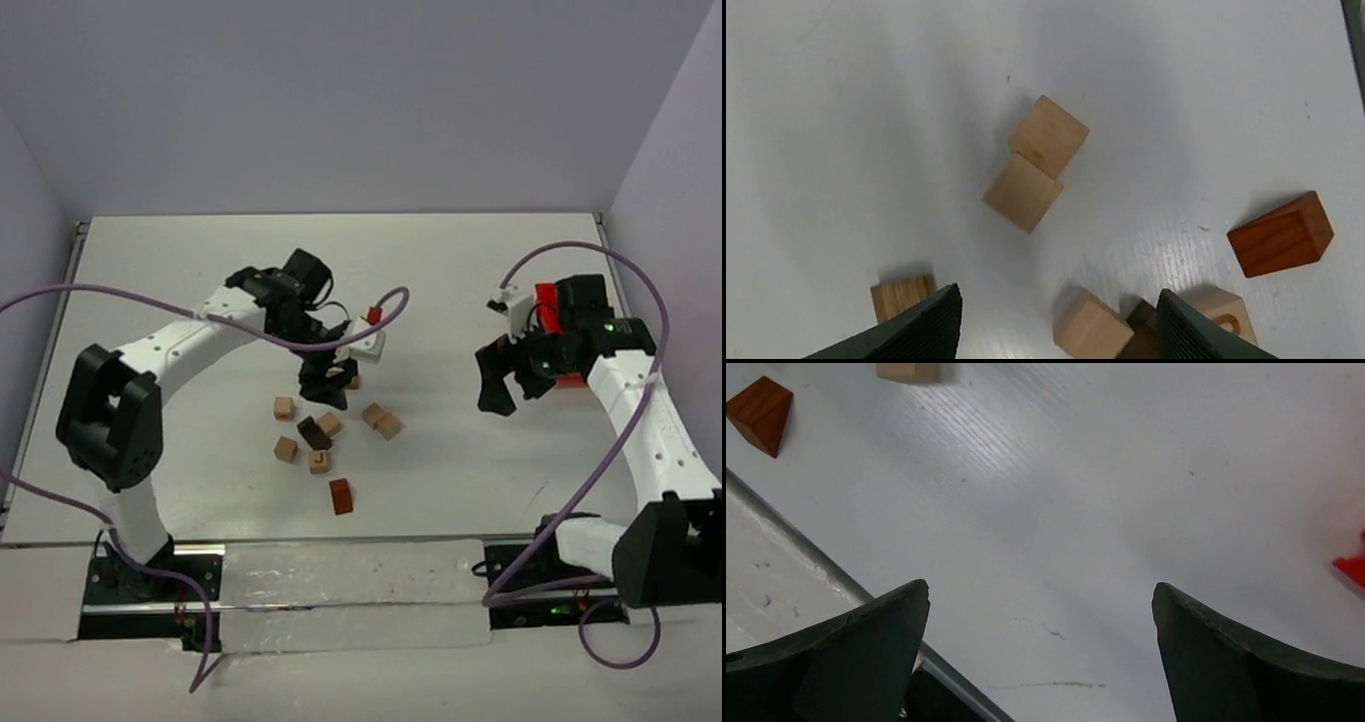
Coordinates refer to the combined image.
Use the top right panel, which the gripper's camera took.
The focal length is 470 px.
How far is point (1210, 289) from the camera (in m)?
0.270
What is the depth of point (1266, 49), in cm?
26.4
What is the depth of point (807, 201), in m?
0.252
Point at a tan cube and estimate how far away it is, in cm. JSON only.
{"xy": [1091, 329], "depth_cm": 23.7}
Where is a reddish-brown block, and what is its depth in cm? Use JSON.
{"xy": [1279, 234], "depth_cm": 25.1}
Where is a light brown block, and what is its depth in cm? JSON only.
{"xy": [902, 297], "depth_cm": 24.5}
